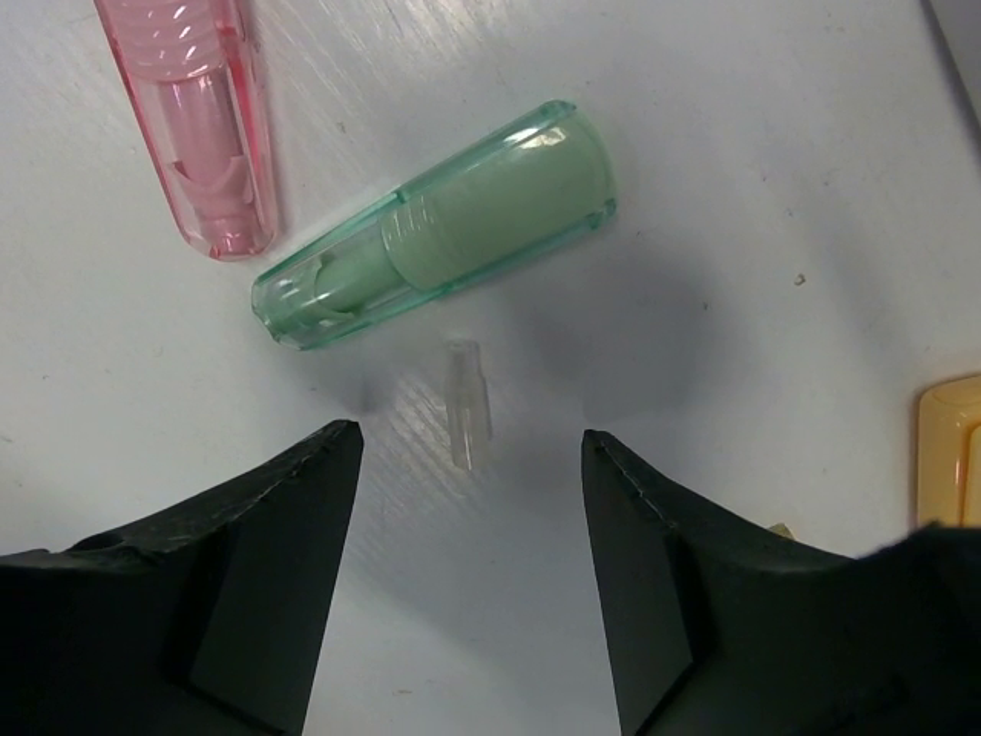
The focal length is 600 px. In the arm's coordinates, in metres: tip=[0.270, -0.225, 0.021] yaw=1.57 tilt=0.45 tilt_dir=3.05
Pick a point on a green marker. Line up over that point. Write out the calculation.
Green marker: pixel (443, 223)
Going straight down, the gripper lands at: (466, 420)
Offset right in the image ≈ -0.004 m
Offset up in the image ≈ 0.054 m
Image right, in the arm's axes = (cos(yaw), sin(yaw)) = (cos(1.57), sin(1.57)) = (0.001, 1.000)
Image up, in the arm's axes = (-sin(yaw), cos(yaw)) = (-1.000, 0.001)
Move = offset right × image right + offset up × image up = -0.004 × (0.001, 1.000) + 0.054 × (-1.000, 0.001) = (-0.054, -0.004) m
New position = tip + move = (0.270, -0.225) + (-0.054, -0.004) = (0.216, -0.229) m
Distance to move = √((-0.054)² + (-0.004)²) = 0.054 m
Lined up to begin with (within 0.02 m)? 0.054 ≥ 0.02, so no
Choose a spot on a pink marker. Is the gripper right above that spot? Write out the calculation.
Pink marker: pixel (192, 123)
Going straight down, the gripper lands at: (466, 420)
Offset right in the image ≈ -0.054 m
Offset up in the image ≈ 0.073 m
Image right, in the arm's axes = (cos(yaw), sin(yaw)) = (cos(1.57), sin(1.57)) = (0.001, 1.000)
Image up, in the arm's axes = (-sin(yaw), cos(yaw)) = (-1.000, 0.001)
Move = offset right × image right + offset up × image up = -0.054 × (0.001, 1.000) + 0.073 × (-1.000, 0.001) = (-0.073, -0.054) m
New position = tip + move = (0.270, -0.225) + (-0.073, -0.054) = (0.197, -0.279) m
Distance to move = √((-0.073)² + (-0.054)²) = 0.091 m
Lined up (within 0.02 m)? 0.091 ≥ 0.02, so no
